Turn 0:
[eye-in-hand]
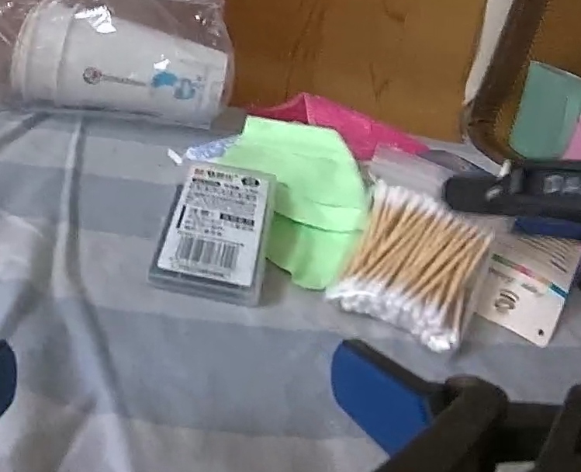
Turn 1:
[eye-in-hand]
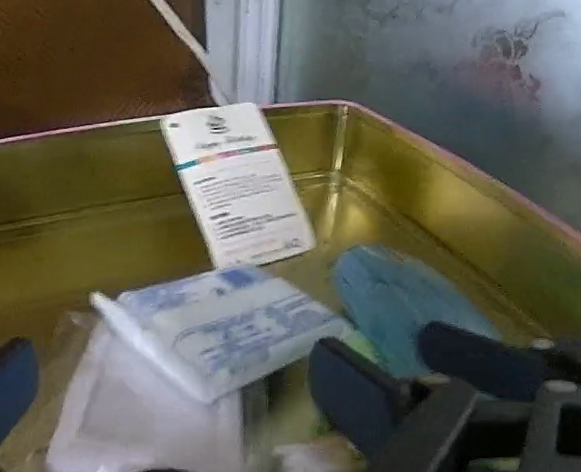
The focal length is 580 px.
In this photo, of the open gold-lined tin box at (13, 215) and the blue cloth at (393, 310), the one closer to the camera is the blue cloth.
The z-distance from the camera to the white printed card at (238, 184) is 351 mm.
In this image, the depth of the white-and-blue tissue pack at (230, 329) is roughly 243 mm.
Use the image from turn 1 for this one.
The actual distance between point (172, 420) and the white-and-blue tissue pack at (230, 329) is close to 55 mm.
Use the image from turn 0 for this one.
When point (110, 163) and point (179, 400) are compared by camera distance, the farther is point (110, 163).
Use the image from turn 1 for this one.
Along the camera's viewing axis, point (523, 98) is 376 mm out.
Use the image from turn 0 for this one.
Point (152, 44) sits 384 mm from the camera.
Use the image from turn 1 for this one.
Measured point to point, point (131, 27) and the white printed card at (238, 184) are 185 mm apart.
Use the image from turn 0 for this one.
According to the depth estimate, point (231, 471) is 189 mm from the camera.
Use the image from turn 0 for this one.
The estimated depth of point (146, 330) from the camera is 234 mm.
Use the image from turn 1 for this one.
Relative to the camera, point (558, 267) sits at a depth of 277 mm.
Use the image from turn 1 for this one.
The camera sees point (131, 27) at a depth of 433 mm.
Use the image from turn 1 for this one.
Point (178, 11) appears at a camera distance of 479 mm.
